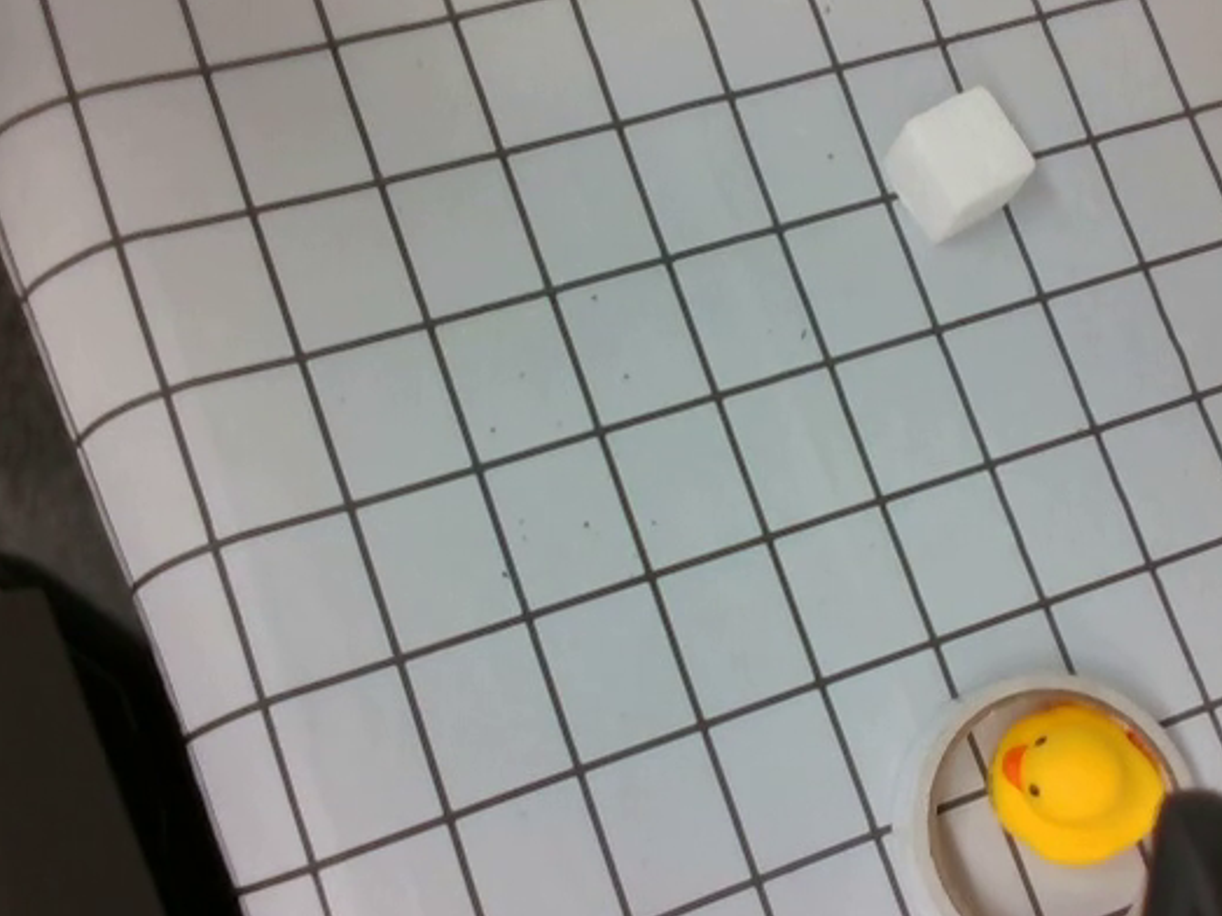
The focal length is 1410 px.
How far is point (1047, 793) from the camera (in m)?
0.406
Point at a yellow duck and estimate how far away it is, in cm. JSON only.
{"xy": [1073, 781], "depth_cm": 40.5}
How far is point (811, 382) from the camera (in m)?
0.461
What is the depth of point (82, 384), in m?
0.426
